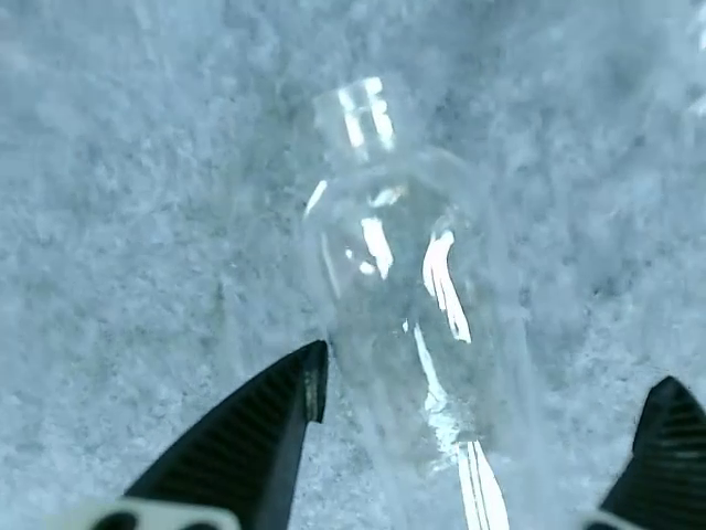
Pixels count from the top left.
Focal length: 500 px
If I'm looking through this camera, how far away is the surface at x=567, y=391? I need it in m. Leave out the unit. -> 0.14
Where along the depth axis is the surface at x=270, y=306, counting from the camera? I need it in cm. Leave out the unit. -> 13
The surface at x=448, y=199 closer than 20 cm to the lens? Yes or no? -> yes
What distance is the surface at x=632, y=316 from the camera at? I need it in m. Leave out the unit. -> 0.13
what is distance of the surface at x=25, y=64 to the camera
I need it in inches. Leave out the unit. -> 5
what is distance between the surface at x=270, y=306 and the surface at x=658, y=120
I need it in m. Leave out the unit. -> 0.10
